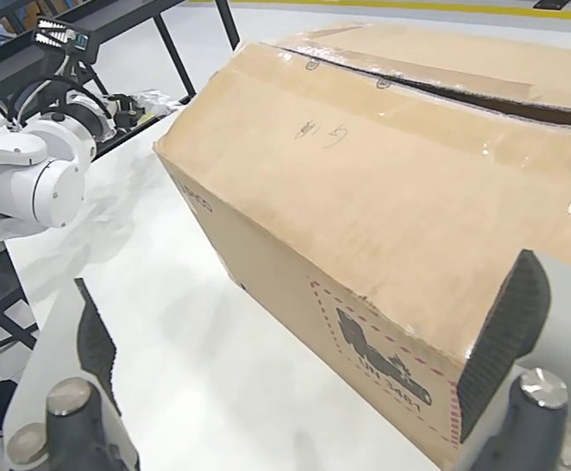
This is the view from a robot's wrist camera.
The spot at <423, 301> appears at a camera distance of 0.167 m.
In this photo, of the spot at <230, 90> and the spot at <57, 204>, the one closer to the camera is the spot at <230, 90>.
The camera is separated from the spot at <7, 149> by 0.439 m.
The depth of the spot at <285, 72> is 0.300 m.
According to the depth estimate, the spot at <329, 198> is 0.220 m from the camera.
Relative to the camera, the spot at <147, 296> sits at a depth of 0.460 m.
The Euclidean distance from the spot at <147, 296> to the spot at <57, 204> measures 0.142 m.
